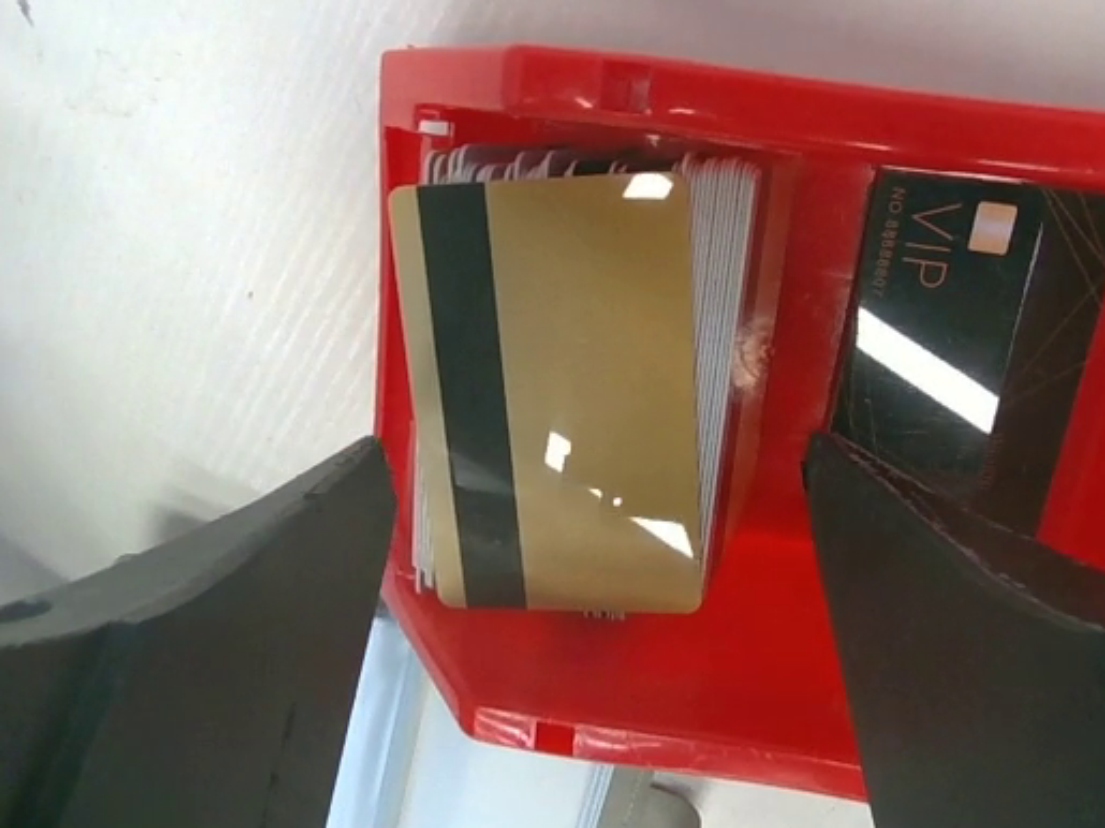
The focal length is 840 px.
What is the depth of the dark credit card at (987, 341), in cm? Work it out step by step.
True span ≈ 5.5 cm
Opposite edges: (855, 304), (1082, 368)
Apparent span = sqrt((1082 - 855)^2 + (368 - 304)^2) = 236 px
Distance = focal length * true span / apparent span = 840 * 5.5 / 236 = 19.6 cm
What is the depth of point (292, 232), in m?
0.215
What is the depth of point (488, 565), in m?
0.168
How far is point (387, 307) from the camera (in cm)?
18.3
